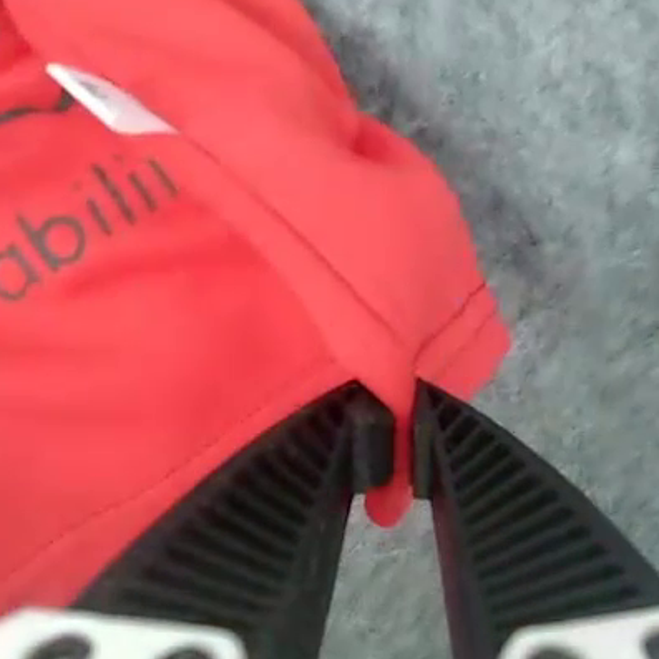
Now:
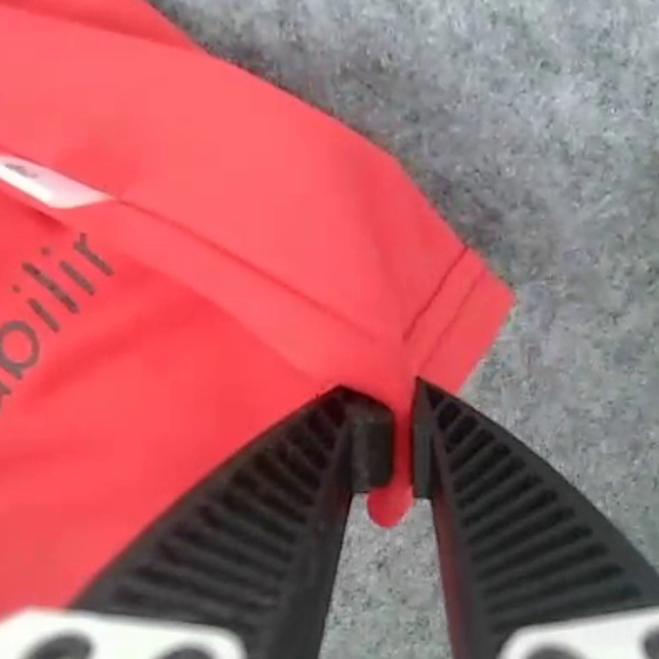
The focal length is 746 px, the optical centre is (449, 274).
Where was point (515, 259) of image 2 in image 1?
[539, 285]
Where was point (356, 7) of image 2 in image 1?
[471, 19]
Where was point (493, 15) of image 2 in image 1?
[587, 63]
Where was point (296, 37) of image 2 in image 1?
[410, 30]
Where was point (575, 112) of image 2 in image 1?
[630, 168]
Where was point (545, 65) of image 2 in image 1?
[618, 120]
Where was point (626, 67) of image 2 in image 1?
out of view
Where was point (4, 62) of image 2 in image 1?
out of view
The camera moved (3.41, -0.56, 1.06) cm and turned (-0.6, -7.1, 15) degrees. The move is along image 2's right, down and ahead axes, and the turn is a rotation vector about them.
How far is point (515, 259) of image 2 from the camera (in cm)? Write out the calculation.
Match in image 1: (539, 285)
Lens distortion: small
Corrected for the turn = (539, 285) rotated by (0.6, 7.1, -15) degrees = (632, 241)
Disparity in x = 632 - 515 = 117 px
Pixels from centre = 632 - 449 = 183 px
Depth = (focal length * move right - pixels from centre * move ahead) / disparity = (746 * 3.41 - 183 * 1.06) / 117 = (2543.86 - 193.98) / 117 = 2349.88 / 117 = 20.1 cm
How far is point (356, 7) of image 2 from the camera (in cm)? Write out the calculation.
Match in image 1: (471, 19)
Lens distortion: small
Corrected for the turn = (471, 19) rotated by (0.6, 7.1, -15) degrees = (495, 0)
Disparity in x = 495 - 356 = 139 px
Pixels from centre = 495 - 449 = 46 px
Depth = (focal length * move right - pixels from centre * move ahead) / disparity = (746 * 3.41 - 46 * 1.06) / 139 = (2543.86 - 48.76) / 139 = 2495.1 / 139 = 18.0 cm
